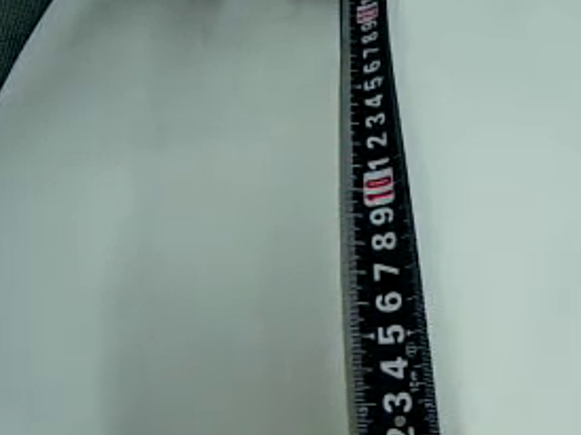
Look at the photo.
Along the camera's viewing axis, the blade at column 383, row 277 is 134 mm out.
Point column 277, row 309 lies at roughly 148 mm from the camera.
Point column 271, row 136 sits 182 mm from the camera.
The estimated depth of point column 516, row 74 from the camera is 170 mm.
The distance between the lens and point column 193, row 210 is 175 mm.
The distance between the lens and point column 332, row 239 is 154 mm.
